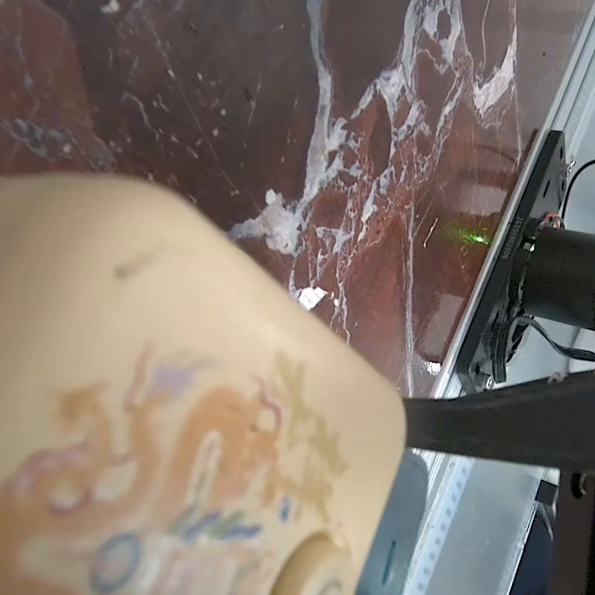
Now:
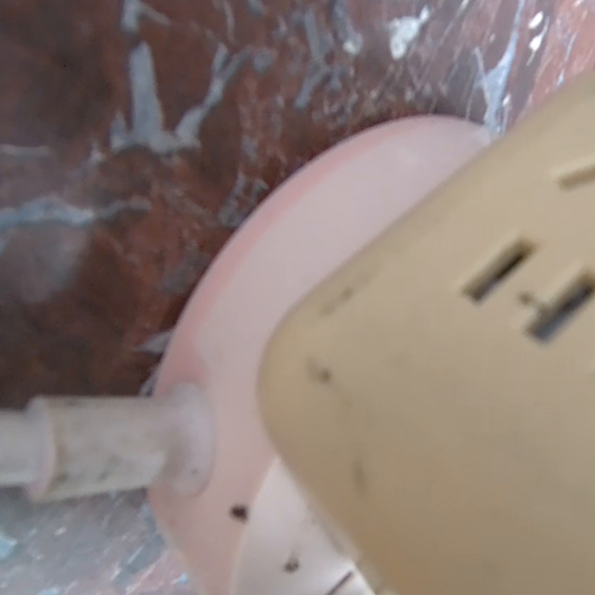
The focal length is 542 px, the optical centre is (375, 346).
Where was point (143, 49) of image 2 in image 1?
out of view
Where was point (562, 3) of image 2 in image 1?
out of view
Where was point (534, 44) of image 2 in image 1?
out of view
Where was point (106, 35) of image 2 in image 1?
out of view
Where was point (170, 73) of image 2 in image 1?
out of view
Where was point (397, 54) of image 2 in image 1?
out of view
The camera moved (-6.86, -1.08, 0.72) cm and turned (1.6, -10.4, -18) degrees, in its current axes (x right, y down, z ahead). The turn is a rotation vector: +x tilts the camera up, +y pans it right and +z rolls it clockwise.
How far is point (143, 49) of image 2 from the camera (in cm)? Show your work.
Same point in image 1: out of view, so can't triangulate
Depth: about 6.1 cm
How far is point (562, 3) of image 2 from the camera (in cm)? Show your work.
Same point in image 1: out of view, so can't triangulate
Depth: about 10.2 cm
